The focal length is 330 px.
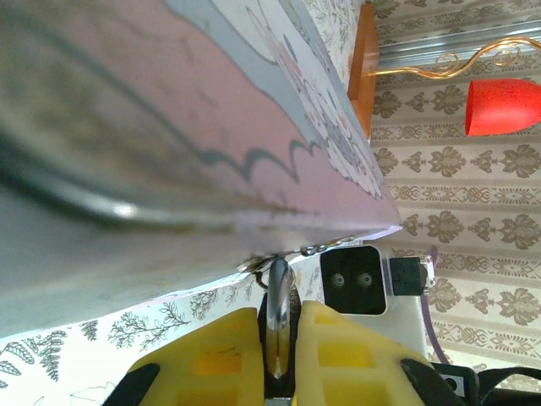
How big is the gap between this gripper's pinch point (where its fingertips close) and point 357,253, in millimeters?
121

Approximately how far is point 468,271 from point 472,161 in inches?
8.97

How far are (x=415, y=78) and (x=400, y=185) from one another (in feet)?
0.84

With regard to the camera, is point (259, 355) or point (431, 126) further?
point (431, 126)

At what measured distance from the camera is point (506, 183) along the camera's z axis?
65.3 centimetres

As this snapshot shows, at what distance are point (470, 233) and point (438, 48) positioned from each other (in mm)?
411

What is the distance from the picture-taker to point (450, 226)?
683 millimetres

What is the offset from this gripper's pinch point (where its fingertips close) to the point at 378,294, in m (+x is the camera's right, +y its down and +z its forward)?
(0.061, 0.020, 0.102)

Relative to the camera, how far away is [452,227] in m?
0.68

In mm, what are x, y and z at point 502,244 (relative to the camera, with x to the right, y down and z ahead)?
(451, 80, 641)

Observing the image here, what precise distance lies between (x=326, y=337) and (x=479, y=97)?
0.52 m

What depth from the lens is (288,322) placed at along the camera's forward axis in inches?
2.87

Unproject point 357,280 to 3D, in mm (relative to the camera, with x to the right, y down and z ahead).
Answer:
(52, 47, 202)

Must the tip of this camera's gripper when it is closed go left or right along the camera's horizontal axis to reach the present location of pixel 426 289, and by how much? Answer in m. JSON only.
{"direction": "right", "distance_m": 0.091}

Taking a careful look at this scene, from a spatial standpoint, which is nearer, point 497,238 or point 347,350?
point 347,350

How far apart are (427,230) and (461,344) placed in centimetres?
23.2

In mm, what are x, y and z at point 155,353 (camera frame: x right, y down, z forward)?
(-25, 31, 68)

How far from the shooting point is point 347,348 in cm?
7.2

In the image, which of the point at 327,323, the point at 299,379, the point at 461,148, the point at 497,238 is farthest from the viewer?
the point at 461,148

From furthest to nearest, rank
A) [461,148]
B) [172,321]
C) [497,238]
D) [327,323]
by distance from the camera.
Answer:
1. [461,148]
2. [497,238]
3. [172,321]
4. [327,323]

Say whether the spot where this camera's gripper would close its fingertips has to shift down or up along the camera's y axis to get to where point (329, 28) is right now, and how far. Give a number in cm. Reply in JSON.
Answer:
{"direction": "up", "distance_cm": 26.7}

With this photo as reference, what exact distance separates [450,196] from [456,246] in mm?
105

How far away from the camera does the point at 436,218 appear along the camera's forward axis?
0.70 meters

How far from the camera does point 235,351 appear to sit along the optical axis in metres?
0.07

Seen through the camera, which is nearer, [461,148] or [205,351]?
[205,351]

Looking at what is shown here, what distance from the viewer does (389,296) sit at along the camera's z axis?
19.5 cm

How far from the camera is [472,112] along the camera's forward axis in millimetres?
477
